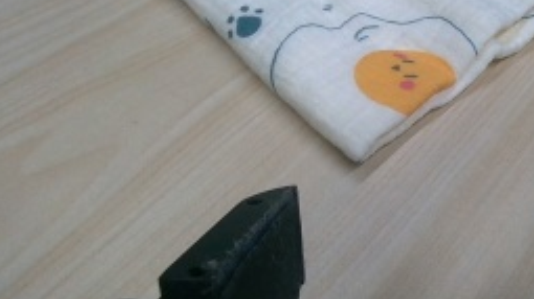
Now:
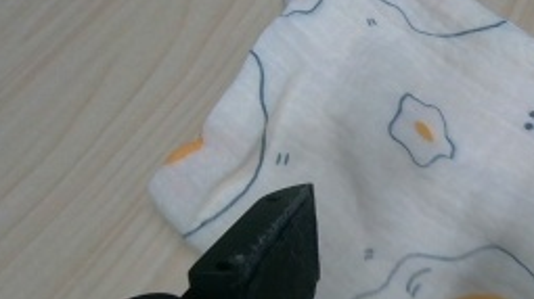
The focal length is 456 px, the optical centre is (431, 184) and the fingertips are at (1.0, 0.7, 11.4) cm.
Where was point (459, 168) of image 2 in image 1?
out of view
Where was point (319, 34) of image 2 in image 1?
out of view
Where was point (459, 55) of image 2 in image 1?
out of view
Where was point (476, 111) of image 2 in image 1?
out of view
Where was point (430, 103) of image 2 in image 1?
out of view
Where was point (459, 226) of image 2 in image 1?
[410, 3]
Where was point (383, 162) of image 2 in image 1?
out of view
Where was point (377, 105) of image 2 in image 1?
out of view
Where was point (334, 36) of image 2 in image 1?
out of view
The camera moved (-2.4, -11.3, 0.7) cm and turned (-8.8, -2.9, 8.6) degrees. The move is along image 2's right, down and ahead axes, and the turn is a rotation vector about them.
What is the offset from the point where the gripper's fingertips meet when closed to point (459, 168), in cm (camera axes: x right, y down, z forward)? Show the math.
Match in image 1: out of view, so can't triangulate
Depth ≈ 17.5 cm
Right of the camera = (x - centre x) × depth / focal length = (459 - 431) × 17.5 / 456 = 1.1 cm
Down from the camera = (y - centre y) × depth / focal length = (168 - 184) × 17.5 / 456 = -0.6 cm
Offset = (right, down, depth) - fingertips = (1.1, -0.6, 17.5) - (1.0, 0.7, 11.4) = (0.1, -1.3, 6.1) cm
Would the fingertips close on that exact spot? no
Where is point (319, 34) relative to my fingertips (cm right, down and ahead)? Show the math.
Match in image 1: out of view, so can't triangulate
Depth ≈ 19.1 cm
Right of the camera = (x - centre x) × depth / focal length = (319 - 431) × 19.1 / 456 = -4.7 cm
Down from the camera = (y - centre y) × depth / focal length = (34 - 184) × 19.1 / 456 = -6.3 cm
Offset = (right, down, depth) - fingertips = (-4.7, -6.3, 19.1) - (1.0, 0.7, 11.4) = (-5.7, -7.0, 7.7) cm
Would the fingertips close on that exact spot? no
